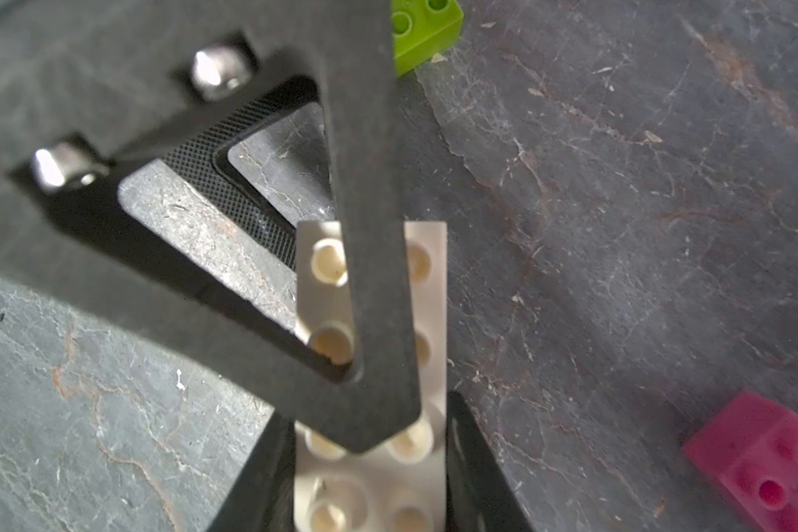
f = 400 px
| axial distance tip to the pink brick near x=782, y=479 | 16 mm |
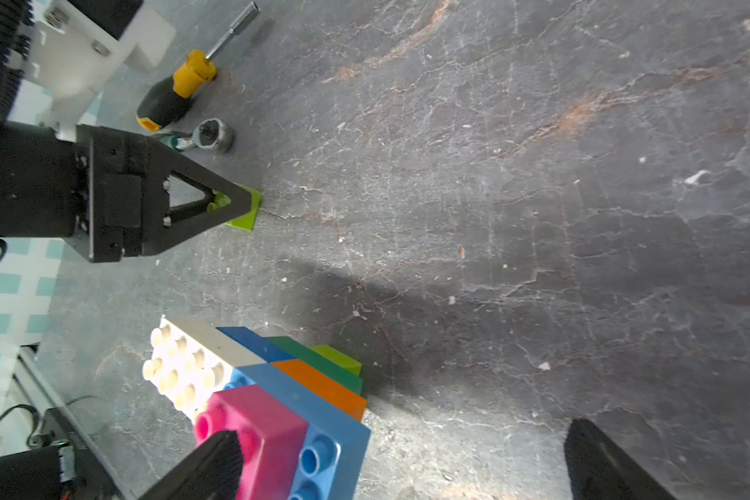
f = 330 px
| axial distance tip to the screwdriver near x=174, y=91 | 321 mm |
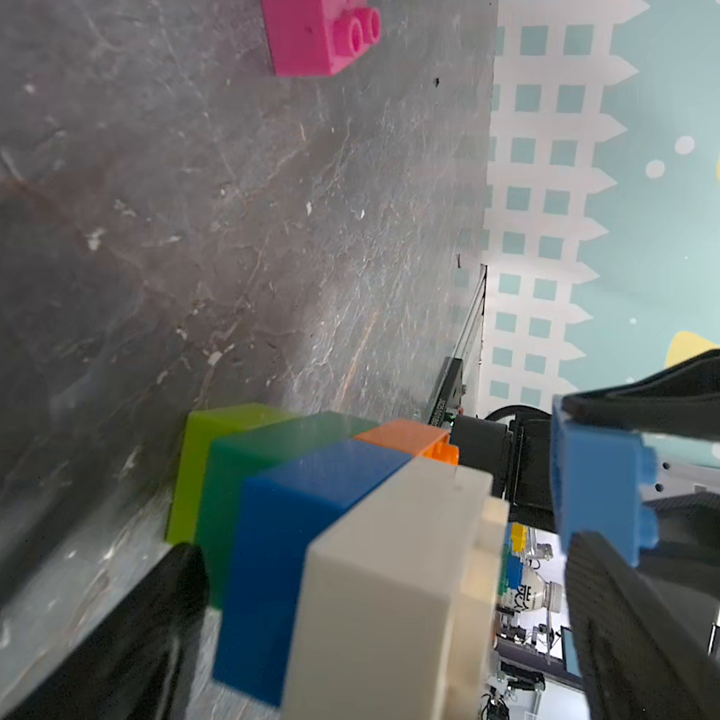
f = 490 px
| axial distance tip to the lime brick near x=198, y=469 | 29 mm |
